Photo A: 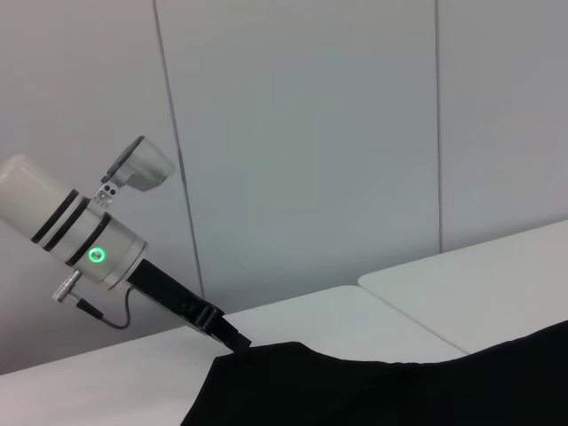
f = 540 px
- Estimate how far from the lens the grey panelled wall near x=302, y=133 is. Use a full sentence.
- The camera's distance to the grey panelled wall near x=302, y=133 comes out to 0.775 m.
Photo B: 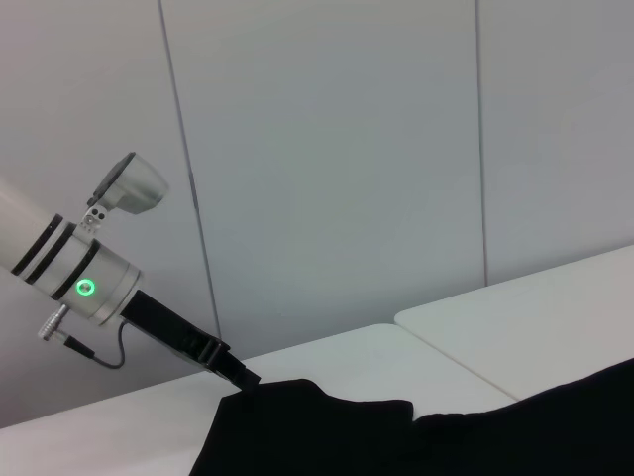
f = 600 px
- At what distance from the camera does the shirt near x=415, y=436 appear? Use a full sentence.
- The range from the camera to the shirt near x=415, y=436 is 0.526 m.
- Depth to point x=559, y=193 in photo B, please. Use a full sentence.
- The photo places point x=559, y=193 in photo B at a depth of 0.896 m.
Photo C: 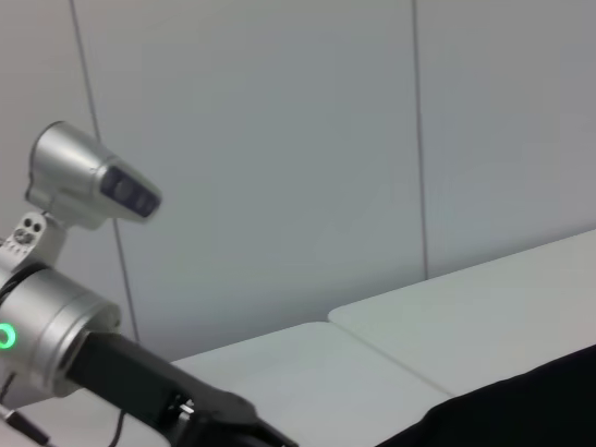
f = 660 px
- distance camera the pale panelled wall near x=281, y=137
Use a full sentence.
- The camera's distance to the pale panelled wall near x=281, y=137 comes out to 0.794 m.
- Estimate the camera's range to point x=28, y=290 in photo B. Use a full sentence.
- Relative to the camera, point x=28, y=290 in photo B sits at a depth of 0.706 m.
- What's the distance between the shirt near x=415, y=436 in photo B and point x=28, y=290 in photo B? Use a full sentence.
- The Euclidean distance from the shirt near x=415, y=436 in photo B to point x=28, y=290 in photo B measures 0.474 m.
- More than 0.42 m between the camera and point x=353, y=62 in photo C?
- Yes
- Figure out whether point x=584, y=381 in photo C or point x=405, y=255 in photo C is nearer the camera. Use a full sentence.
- Point x=405, y=255 in photo C and point x=584, y=381 in photo C differ in depth, and the closer of them is point x=584, y=381 in photo C.
